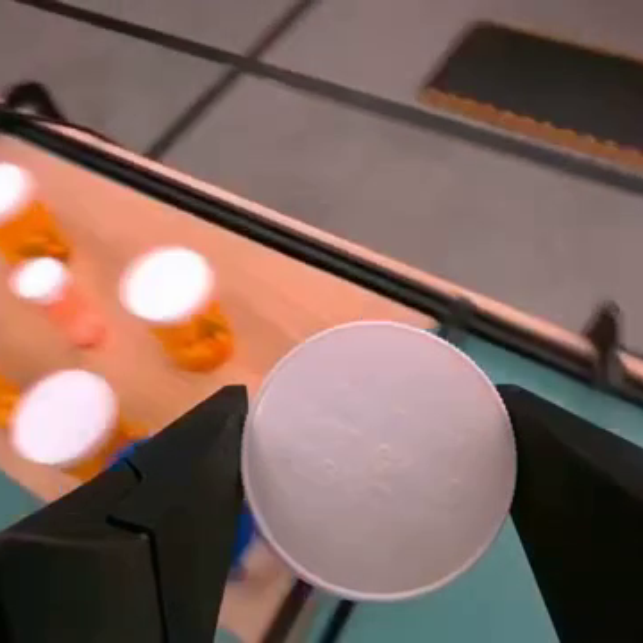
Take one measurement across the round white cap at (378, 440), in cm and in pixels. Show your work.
True size: about 4.5 cm
Endpoints: (378, 322), (378, 599)
Size in pixels = 599 - 322 = 277 px
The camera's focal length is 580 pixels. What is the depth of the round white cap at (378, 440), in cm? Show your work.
Depth = focal length * true size / size in pixels = 580 * 4.5 / 277 = 9.4 cm
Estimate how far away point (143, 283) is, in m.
0.29
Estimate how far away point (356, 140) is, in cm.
177.8
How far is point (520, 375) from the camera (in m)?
0.47
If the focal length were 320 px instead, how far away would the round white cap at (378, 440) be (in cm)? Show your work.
Depth = focal length * true size / size in pixels = 320 * 4.5 / 277 = 5.2 cm
